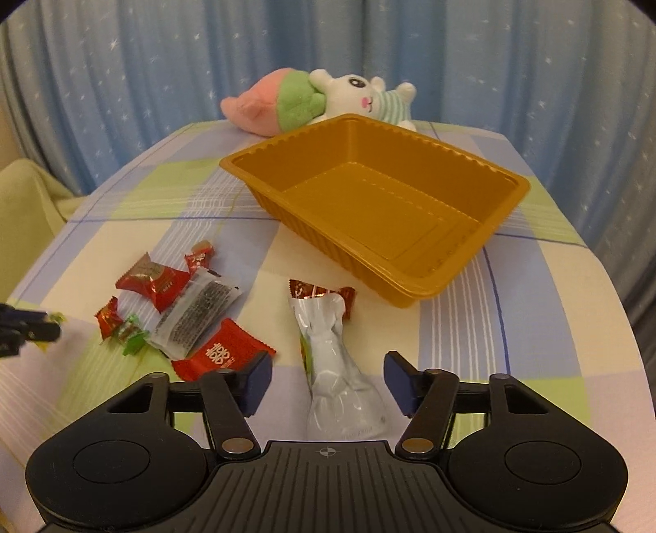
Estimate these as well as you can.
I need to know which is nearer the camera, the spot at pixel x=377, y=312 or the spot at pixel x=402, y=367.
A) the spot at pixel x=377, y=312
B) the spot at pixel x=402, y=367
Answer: B
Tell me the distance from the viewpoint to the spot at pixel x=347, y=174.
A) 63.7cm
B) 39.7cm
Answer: B
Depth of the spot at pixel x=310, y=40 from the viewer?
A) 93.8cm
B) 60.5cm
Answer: B
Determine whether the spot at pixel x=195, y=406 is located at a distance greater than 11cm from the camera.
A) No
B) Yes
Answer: A
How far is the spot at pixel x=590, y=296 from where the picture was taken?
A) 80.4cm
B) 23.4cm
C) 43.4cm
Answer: B
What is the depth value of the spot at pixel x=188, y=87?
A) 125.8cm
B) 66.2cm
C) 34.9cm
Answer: B
